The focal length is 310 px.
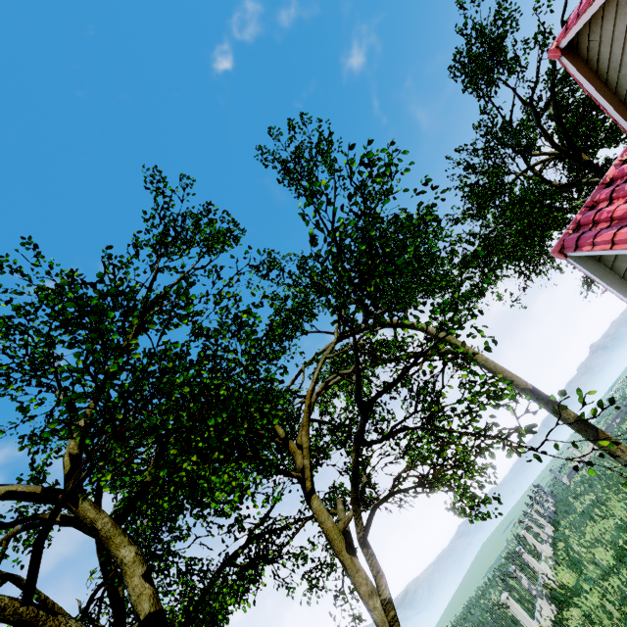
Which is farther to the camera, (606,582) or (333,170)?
(333,170)

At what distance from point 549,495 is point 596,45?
139 feet

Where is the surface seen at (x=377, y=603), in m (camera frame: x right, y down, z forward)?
(1.55, 7.02, 7.58)

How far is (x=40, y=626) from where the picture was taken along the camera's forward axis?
504 cm

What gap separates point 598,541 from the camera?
16.1 m

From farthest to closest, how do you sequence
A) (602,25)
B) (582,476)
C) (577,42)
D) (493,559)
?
(493,559) → (582,476) → (577,42) → (602,25)

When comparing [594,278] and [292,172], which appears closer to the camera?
[594,278]

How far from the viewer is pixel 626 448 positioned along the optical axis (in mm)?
18047

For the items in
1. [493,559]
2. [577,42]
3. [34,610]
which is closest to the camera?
[34,610]

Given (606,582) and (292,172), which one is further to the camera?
(292,172)

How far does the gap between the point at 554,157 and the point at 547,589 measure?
89.9 ft

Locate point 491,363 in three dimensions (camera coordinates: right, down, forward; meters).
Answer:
(12.76, 3.62, 22.50)

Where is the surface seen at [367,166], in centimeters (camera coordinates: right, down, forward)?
(93, -252, 537)

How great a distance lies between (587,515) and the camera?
2009 cm

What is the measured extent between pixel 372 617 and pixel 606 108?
15.0 m

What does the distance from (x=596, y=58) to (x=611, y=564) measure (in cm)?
1960

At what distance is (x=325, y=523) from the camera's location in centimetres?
874

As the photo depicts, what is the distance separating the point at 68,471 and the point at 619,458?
2624 cm

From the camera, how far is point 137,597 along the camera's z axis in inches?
246

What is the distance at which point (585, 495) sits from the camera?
77.6 feet

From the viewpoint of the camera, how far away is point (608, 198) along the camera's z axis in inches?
256

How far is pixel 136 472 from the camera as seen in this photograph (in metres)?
6.22

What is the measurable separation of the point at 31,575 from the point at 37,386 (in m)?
5.77
